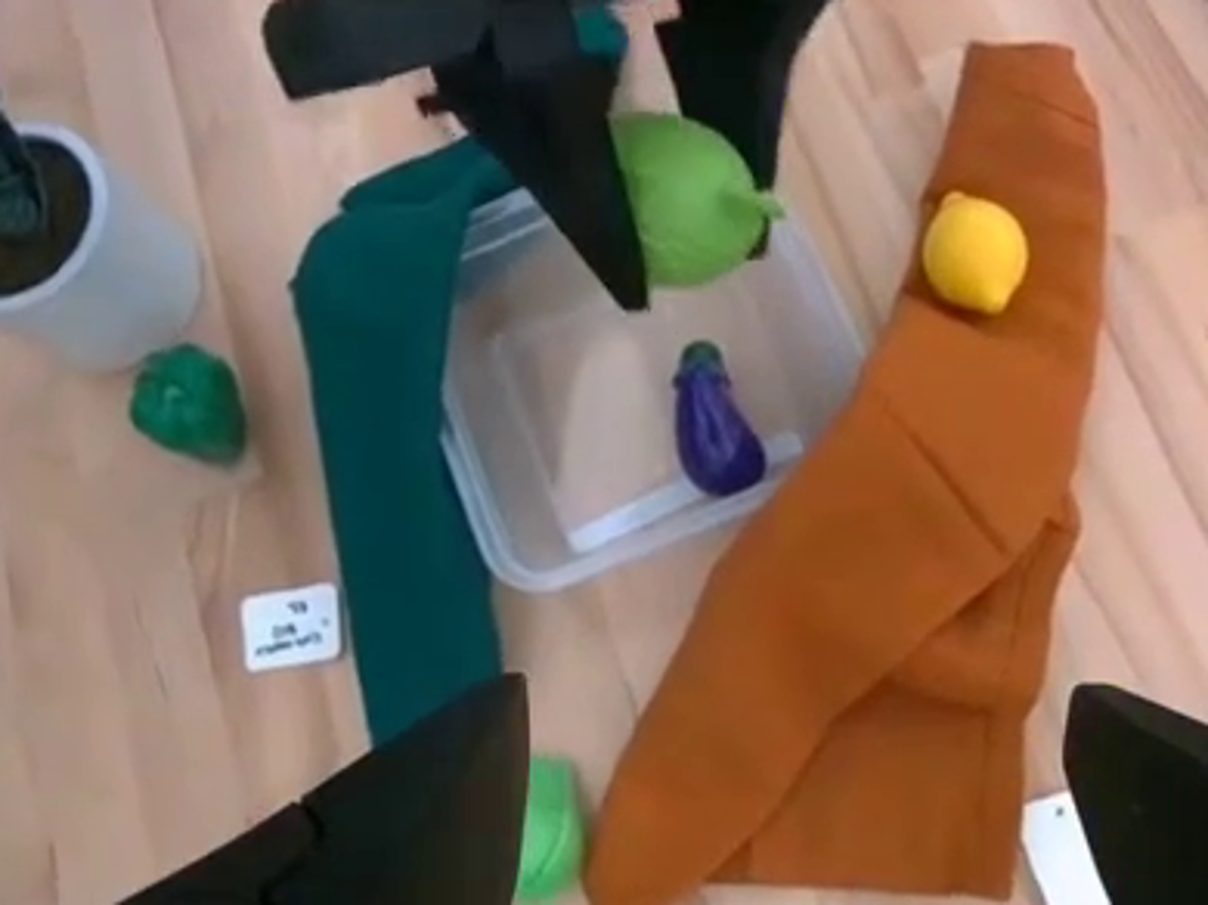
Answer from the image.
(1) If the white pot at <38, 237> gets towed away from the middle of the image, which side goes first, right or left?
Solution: left
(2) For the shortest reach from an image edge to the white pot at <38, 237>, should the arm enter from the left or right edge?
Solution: left
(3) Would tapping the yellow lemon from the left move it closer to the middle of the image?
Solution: no
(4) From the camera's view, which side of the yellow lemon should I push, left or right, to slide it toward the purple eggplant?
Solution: right
